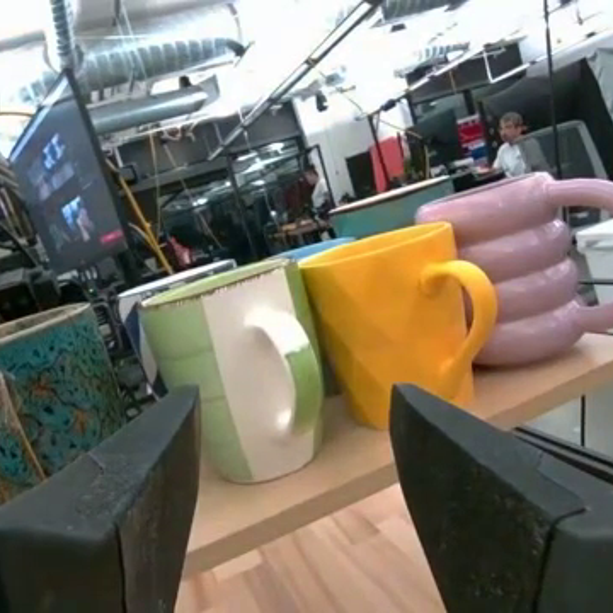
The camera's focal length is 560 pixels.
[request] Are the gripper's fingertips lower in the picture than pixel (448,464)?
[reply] No
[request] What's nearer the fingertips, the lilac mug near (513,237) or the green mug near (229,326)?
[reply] The green mug
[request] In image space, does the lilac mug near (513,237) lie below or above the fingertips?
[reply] Above
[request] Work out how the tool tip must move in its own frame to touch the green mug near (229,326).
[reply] 0.8 inches to the left / 1.6 inches down / 5.5 inches forward
